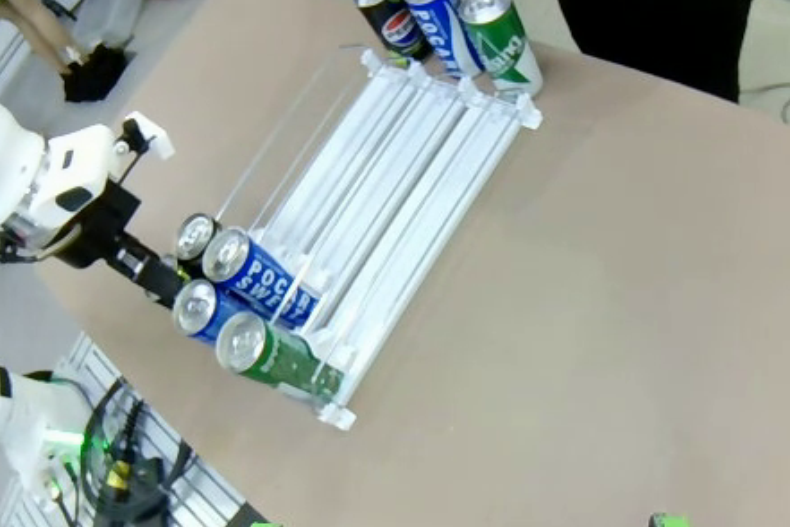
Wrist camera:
To drag the blue can located at column 201, row 311 away from the black can located at column 380, row 2, should I pull it leftward in the picture?
Answer:
yes
If the black can located at column 380, row 2 is pushed straight away from the green can located at column 260, row 352, which way does the black can located at column 380, row 2 slide in the image, left or right?
Answer:
right
Which way should the green can located at column 260, row 352 slide to reach the farther side edge of the photo, right or left?
Answer:
right
Plotting raw top-origin pixel (x, y) centers on a standard y-up chart, which point sits nearer the chart's bottom, the black can located at column 380, row 2 or the green can located at column 260, row 352?
Answer:
the black can
